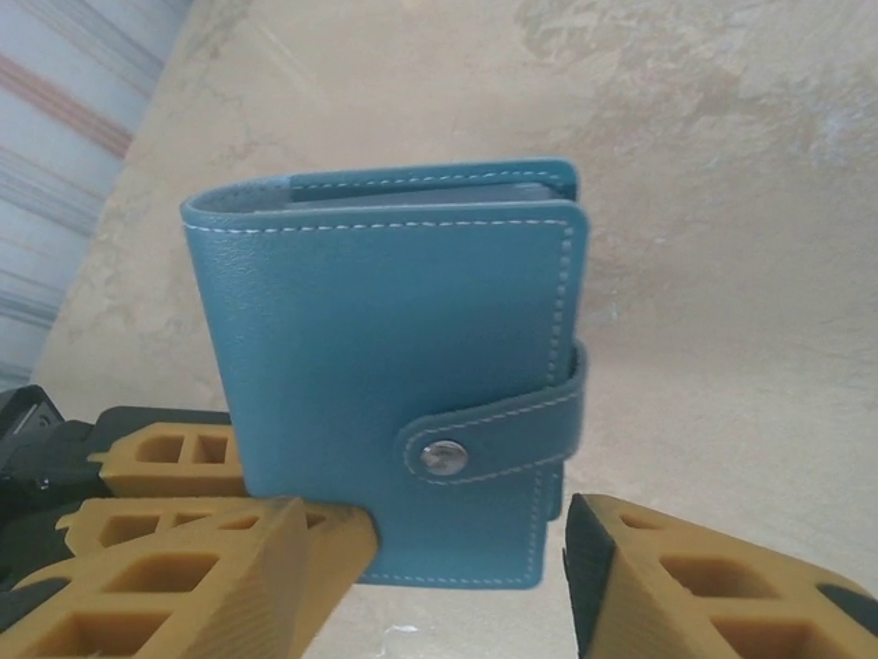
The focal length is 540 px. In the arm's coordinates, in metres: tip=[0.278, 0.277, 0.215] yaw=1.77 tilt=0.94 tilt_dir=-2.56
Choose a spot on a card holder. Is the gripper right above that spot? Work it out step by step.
Card holder: pixel (391, 308)
Going straight down, the gripper lands at: (516, 526)
Offset right in the picture ≈ -0.005 m
Offset up in the picture ≈ 0.037 m
Picture right, in the arm's axes = (cos(yaw), sin(yaw)) = (cos(1.77), sin(1.77)) = (-0.198, 0.980)
Picture up, in the arm's axes = (-sin(yaw), cos(yaw)) = (-0.980, -0.198)
Move = offset right × picture right + offset up × picture up = -0.005 × (-0.198, 0.980) + 0.037 × (-0.980, -0.198) = (-0.035, -0.012) m
New position = tip + move = (0.278, 0.277) + (-0.035, -0.012) = (0.243, 0.265) m
Length of the move = √((-0.035)² + (-0.012)²) = 0.037 m
Lined up (within 0.02 m)? 0.037 ≥ 0.02, so no
